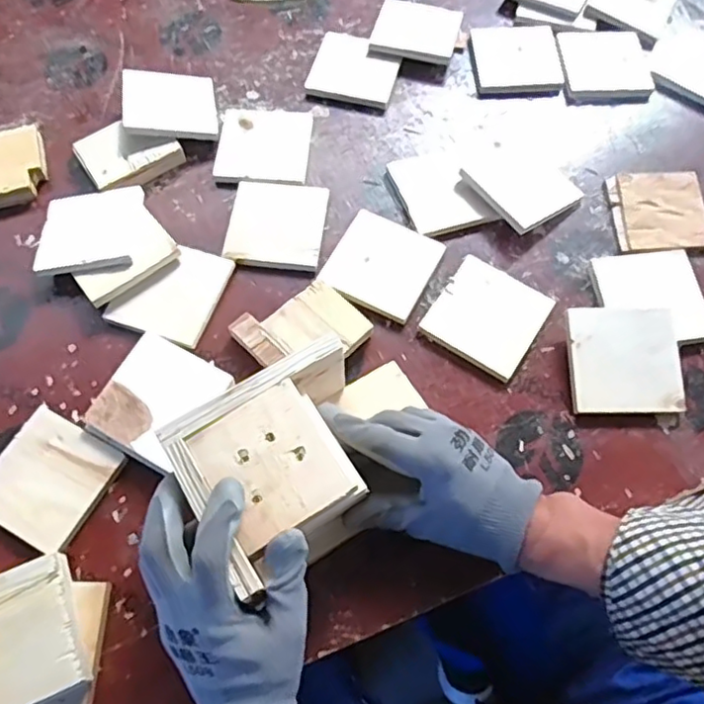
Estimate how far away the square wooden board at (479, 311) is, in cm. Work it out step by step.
Opposite edges: (441, 290), (532, 343)
Actual size: about 9.3 cm
Size in the image = sqrt((532 - 441)^2 + (343 - 290)^2) = 105 px
Focal length: about 630 px
Distance = focal length * actual size / size in the image = 630 * 9.3 / 105 = 55.8 cm
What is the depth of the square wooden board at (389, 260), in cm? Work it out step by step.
Opposite edges: (338, 242), (425, 288)
Actual size: about 9.1 cm
Size in the image = sqrt((425 - 338)^2 + (288 - 242)^2) = 98 px
Distance = focal length * actual size / size in the image = 630 * 9.1 / 98 = 58.5 cm
